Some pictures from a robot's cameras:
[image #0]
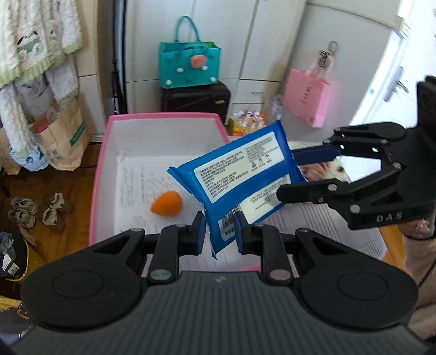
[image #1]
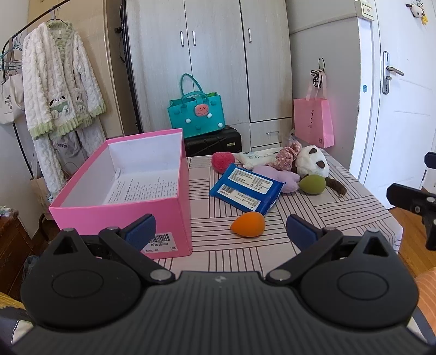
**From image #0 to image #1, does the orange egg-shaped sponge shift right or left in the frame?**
right

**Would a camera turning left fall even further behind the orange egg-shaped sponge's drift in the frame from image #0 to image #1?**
yes

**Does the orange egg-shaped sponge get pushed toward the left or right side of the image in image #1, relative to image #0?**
right

